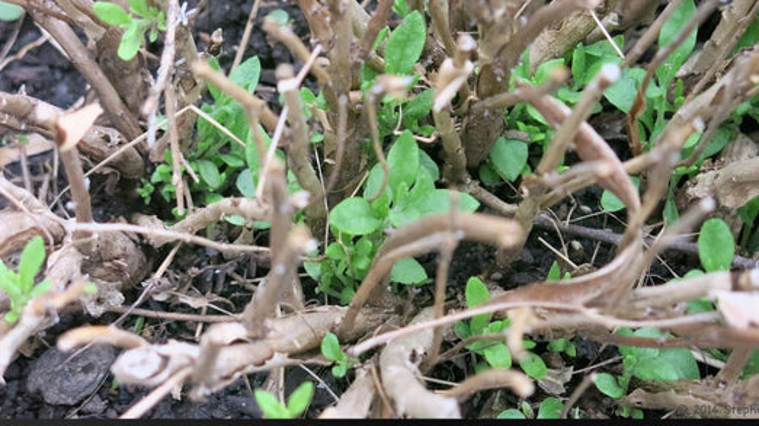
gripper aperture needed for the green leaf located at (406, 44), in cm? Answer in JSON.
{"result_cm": 1.7}
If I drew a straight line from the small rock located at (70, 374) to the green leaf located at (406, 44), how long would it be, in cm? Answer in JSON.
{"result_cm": 23.9}
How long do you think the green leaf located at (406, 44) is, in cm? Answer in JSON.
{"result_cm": 3.2}
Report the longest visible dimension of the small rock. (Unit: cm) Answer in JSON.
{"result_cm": 4.6}
